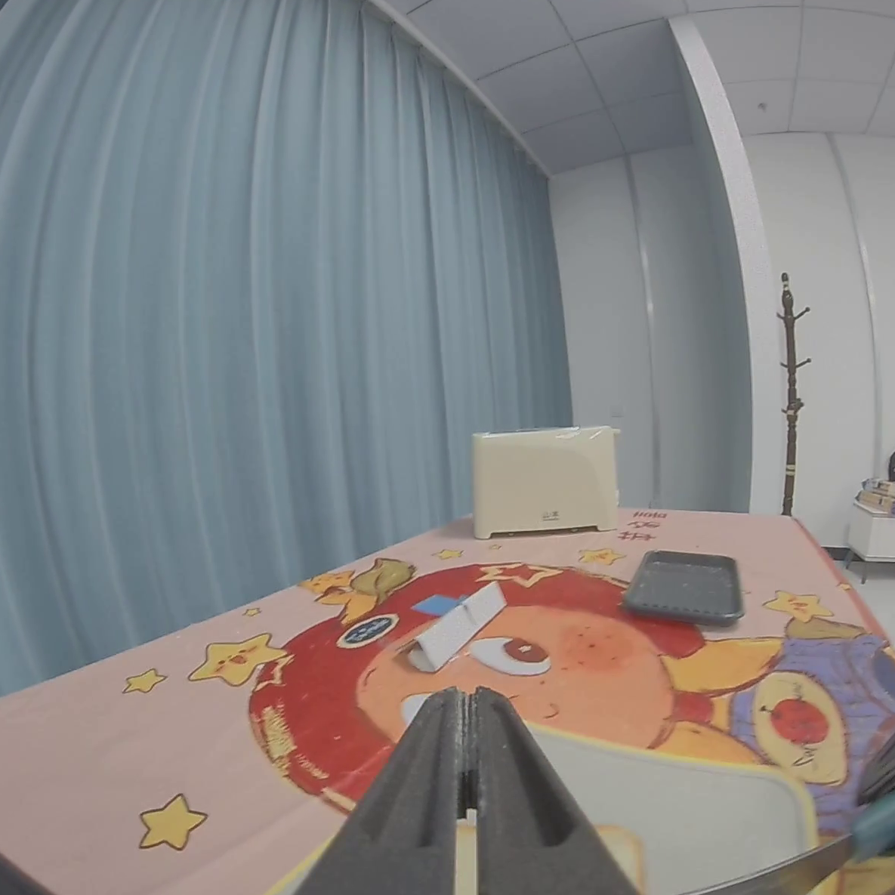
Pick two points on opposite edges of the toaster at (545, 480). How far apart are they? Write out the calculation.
Physical size ≈ 22.2 cm
Endpoints: (473, 486), (617, 476)
Apparent size = √((617 - 473)² + (486 - 476)²) = 144 px
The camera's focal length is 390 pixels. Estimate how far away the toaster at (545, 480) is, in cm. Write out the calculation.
Depth = focal length × physical size / apparent size = 390 × 22.2 / 144 = 60.1 cm
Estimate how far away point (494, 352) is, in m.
1.832
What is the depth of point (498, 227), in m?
1.853
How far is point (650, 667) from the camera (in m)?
0.248
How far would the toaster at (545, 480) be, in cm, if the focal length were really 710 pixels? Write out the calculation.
Depth = focal length × physical size / apparent size = 710 × 22.2 / 144 = 109.5 cm
